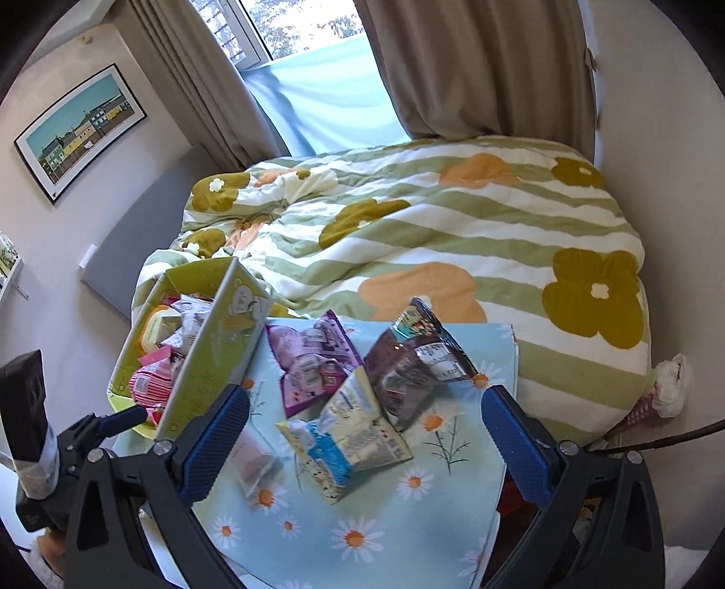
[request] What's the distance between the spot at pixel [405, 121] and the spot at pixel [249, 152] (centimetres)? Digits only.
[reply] 96.1
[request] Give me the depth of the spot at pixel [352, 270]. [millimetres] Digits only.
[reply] 780
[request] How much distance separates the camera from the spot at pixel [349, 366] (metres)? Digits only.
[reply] 0.354
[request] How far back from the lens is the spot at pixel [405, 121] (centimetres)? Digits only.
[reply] 113.8
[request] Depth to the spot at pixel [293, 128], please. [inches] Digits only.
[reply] 57.8
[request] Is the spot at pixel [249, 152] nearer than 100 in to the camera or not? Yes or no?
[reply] Yes
